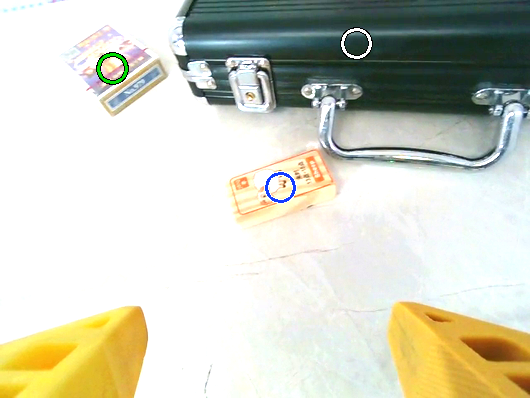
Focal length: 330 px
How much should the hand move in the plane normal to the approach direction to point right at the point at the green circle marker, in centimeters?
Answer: I'd say 12.3 cm left and 5.3 cm up.
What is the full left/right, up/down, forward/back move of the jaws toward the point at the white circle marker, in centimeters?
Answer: 4.9 cm right, 7.2 cm up and 12.4 cm forward to get there.
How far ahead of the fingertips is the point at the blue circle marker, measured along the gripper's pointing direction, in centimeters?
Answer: 10.2 cm more.
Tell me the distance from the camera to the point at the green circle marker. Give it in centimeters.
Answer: Approximately 26.2 cm.
